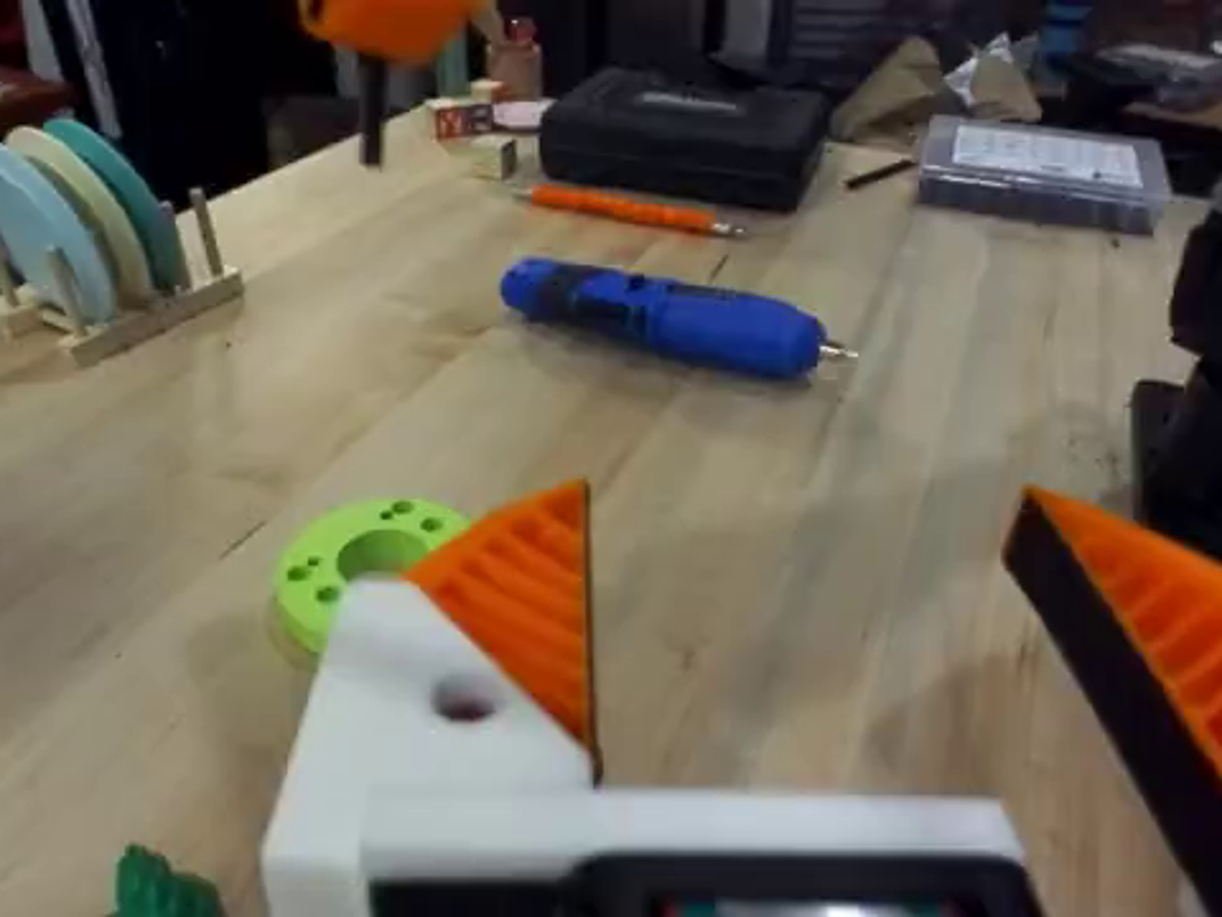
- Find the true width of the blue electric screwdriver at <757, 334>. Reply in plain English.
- The width across the blue electric screwdriver at <757, 334> works out to 4.2 cm.
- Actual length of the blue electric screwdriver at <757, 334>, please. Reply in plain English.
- Tip to tip, the blue electric screwdriver at <757, 334> measures about 22.8 cm.
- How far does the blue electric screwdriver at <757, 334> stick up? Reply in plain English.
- The blue electric screwdriver at <757, 334> stands 4.3 cm high.
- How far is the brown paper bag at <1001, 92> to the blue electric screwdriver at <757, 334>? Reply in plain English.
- Measured point to point, the brown paper bag at <1001, 92> and the blue electric screwdriver at <757, 334> are 75.5 cm apart.
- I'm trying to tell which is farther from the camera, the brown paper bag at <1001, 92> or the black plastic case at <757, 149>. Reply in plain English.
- Of the brown paper bag at <1001, 92> and the black plastic case at <757, 149>, the one farther from the camera is the brown paper bag.
